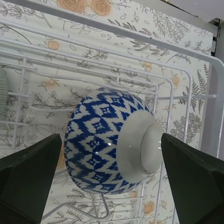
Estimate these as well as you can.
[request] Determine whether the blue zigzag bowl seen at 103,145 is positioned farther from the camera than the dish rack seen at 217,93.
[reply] No
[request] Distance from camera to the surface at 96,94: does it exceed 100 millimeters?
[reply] Yes
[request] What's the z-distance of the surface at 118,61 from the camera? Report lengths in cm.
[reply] Approx. 26.3 centimeters
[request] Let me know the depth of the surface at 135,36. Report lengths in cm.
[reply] Approx. 14.7 centimeters
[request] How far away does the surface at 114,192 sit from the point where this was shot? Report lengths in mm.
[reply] Approx. 166 millimeters
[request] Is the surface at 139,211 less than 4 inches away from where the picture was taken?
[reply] No
